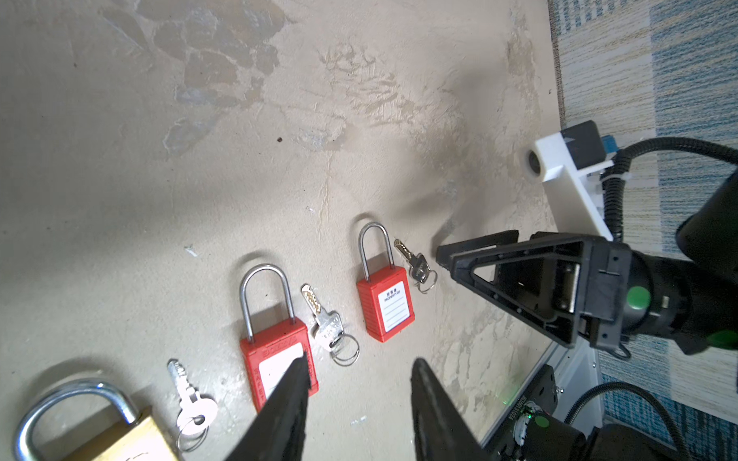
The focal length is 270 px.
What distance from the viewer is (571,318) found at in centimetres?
17.1

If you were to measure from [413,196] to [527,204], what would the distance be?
228 millimetres

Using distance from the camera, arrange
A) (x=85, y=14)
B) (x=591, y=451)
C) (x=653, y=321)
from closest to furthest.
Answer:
(x=85, y=14)
(x=653, y=321)
(x=591, y=451)

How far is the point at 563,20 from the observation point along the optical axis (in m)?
0.460

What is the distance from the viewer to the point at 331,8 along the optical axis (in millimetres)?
201

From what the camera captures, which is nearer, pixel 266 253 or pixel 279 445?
pixel 279 445

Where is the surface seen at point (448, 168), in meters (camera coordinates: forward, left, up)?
(0.288, -0.084, 0.062)

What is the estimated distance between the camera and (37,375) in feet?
0.402

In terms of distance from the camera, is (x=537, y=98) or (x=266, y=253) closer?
(x=266, y=253)

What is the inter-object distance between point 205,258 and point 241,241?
2.2 cm

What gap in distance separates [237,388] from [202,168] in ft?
0.426

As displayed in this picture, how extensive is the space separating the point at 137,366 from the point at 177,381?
0.021 m

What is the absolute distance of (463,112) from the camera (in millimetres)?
300

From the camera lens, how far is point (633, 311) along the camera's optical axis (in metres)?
0.194

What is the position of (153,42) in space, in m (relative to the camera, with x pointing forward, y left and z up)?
(0.140, 0.117, 0.095)

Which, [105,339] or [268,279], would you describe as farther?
[268,279]

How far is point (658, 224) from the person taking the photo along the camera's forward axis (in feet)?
1.477

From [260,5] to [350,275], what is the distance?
0.617 feet

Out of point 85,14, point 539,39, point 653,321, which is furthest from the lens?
point 539,39

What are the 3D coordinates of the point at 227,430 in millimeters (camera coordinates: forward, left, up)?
(171, 89, -116)

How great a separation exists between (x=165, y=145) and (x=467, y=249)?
0.805ft

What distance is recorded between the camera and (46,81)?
118mm

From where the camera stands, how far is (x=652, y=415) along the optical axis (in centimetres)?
55.4
